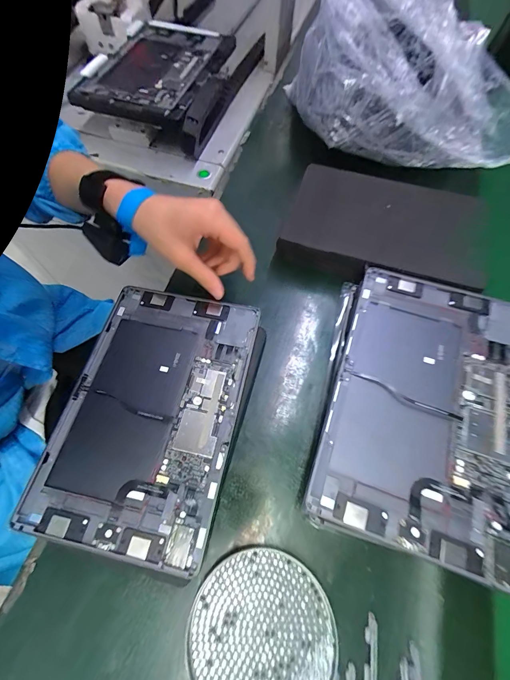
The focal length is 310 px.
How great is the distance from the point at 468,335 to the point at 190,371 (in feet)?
0.93

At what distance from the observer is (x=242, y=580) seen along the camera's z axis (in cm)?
26.5

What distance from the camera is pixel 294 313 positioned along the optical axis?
39.2cm

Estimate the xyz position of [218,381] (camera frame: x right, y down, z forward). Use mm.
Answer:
(-37, 43, 324)

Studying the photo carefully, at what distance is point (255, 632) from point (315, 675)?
5.1 cm

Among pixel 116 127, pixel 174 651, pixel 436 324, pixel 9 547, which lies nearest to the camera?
pixel 174 651

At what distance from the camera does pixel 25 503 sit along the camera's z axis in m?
0.27

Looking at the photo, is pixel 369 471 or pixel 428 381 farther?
pixel 428 381

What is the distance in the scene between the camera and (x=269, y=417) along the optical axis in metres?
0.33

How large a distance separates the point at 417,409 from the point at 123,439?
27.7cm

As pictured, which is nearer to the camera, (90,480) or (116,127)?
(90,480)

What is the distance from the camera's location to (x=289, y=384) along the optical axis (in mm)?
350

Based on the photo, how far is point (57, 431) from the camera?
0.30m

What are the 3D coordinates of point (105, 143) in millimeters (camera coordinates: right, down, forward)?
(-273, -360, 574)

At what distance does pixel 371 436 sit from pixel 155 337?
0.24 metres

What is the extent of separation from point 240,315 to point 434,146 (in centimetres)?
35.4

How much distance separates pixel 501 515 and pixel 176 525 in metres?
0.26

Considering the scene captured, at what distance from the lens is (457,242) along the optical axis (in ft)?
1.74

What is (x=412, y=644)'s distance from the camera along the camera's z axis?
0.25 meters

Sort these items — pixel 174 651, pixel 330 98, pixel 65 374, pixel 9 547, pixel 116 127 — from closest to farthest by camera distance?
pixel 174 651, pixel 9 547, pixel 330 98, pixel 65 374, pixel 116 127

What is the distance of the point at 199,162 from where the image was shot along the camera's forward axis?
1.813ft

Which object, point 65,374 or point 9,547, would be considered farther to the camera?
point 65,374

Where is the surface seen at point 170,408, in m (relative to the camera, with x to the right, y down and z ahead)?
(-0.085, 0.069, 0.314)
